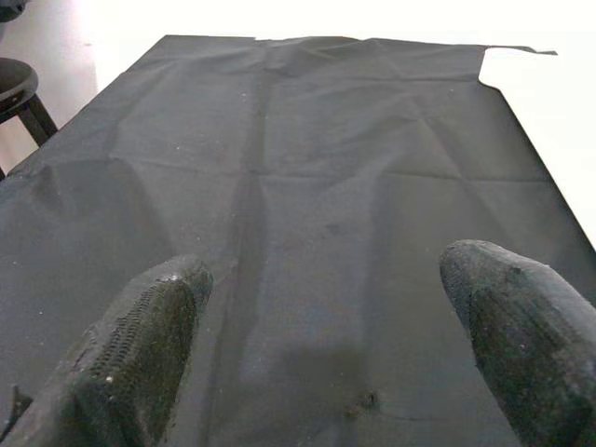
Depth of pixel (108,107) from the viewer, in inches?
Approximately 15.9 in.
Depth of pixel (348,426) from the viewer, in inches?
Approximately 6.6 in.
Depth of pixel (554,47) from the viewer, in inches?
Approximately 24.5 in.
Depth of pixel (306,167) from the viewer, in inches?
Approximately 12.7 in.
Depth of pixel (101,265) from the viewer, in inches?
Approximately 9.3 in.
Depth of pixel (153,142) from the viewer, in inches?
Approximately 13.8 in.
